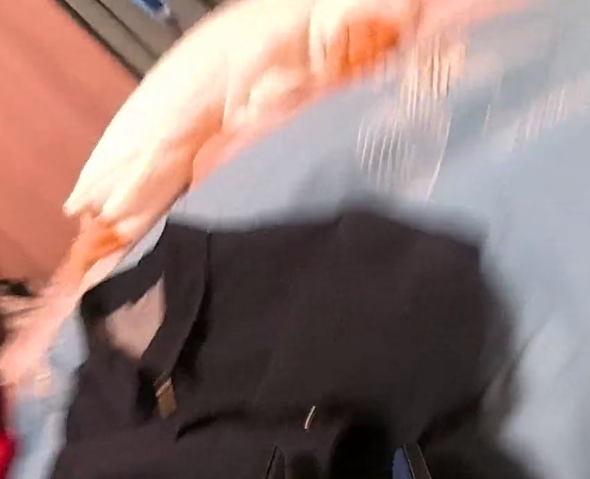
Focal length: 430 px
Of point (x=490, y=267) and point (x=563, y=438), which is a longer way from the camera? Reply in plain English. That's point (x=490, y=267).
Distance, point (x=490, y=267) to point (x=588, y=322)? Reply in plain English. It's about 68 mm.
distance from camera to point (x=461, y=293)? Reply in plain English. Around 177 mm.
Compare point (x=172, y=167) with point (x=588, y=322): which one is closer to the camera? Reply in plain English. I'd say point (x=588, y=322).
